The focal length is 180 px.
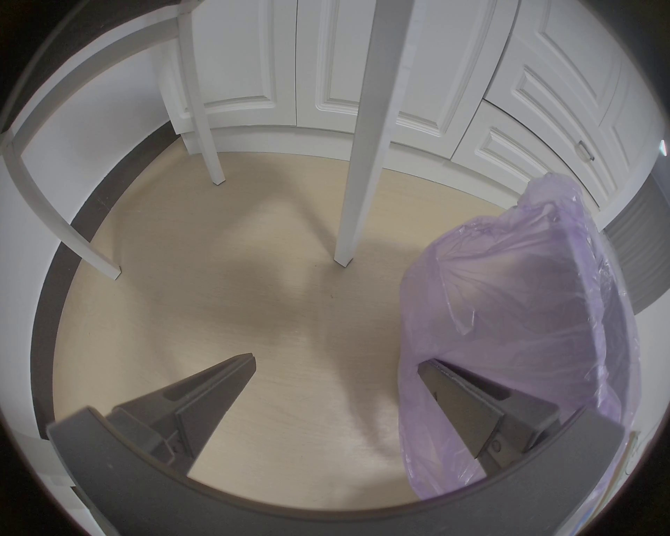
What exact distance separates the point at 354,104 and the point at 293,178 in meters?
0.22

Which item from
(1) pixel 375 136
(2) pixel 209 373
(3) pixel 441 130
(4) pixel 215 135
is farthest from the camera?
(4) pixel 215 135

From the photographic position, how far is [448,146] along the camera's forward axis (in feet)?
1.15

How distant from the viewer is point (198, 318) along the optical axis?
23.3 centimetres

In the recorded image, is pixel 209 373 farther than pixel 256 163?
No

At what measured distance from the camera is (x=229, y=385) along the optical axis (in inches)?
2.61

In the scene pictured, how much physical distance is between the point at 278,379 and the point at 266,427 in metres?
0.07

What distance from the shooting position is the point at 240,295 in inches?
10.15

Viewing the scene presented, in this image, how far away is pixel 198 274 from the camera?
265mm

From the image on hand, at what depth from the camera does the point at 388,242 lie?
13.14 inches

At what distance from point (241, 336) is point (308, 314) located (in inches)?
4.05

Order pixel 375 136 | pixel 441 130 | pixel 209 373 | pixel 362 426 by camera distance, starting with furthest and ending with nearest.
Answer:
1. pixel 441 130
2. pixel 362 426
3. pixel 375 136
4. pixel 209 373

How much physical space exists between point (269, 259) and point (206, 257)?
4.76 inches

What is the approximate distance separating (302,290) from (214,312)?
141 mm

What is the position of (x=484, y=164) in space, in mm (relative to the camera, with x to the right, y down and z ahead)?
(409, -282, 359)

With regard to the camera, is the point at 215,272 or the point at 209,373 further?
the point at 215,272

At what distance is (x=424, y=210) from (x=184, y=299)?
519 mm

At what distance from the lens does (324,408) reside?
20.0 centimetres

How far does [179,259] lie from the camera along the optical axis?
10.82 inches

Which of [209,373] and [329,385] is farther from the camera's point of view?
[329,385]

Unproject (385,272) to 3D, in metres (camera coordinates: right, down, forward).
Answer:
(0.088, 0.006, 0.304)

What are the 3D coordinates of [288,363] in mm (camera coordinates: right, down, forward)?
(-62, 128, 223)

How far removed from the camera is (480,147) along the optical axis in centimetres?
32.4
